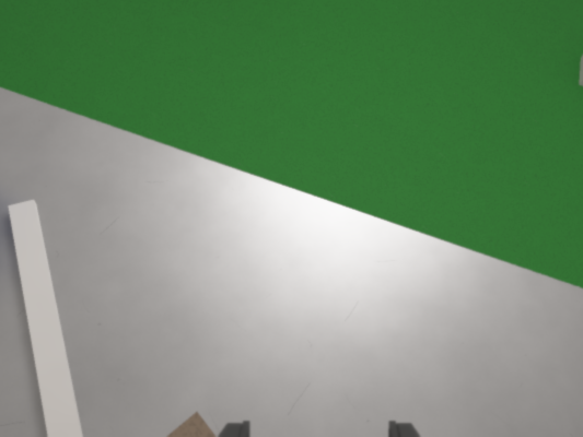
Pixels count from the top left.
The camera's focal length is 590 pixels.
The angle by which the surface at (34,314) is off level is 0 deg.
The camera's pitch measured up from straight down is 31 deg.
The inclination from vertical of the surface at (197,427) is 90 deg.
